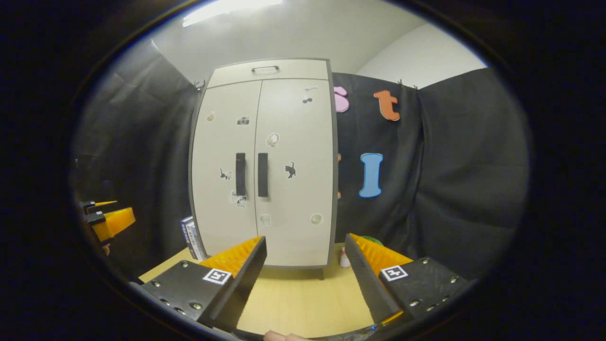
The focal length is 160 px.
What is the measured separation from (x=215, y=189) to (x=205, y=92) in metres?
0.465

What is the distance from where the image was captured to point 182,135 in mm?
794

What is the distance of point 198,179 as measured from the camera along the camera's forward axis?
466 mm

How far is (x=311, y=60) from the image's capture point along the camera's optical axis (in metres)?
0.489

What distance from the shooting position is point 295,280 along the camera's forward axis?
1.887 feet

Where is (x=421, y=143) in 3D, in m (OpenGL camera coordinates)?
(0.846, 0.252, -0.830)

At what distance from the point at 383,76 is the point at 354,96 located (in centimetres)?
79.8

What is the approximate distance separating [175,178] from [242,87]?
85.7cm

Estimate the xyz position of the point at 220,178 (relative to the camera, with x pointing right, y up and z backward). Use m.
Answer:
(-0.302, -0.019, -0.490)

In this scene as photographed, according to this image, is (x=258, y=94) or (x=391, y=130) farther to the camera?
(x=391, y=130)

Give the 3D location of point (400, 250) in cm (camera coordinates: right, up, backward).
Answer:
(78.0, -69.5, -89.2)

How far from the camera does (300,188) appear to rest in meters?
0.507

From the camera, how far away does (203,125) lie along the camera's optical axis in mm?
460

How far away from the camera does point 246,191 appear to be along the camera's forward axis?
1.679 feet

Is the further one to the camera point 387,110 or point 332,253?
point 387,110

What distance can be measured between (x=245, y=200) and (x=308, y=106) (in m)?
0.447

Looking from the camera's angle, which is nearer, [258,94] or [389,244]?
[258,94]

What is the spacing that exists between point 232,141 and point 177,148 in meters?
0.715

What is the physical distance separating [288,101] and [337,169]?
331 millimetres

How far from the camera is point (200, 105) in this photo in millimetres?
446

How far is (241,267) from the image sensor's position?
0.084 m
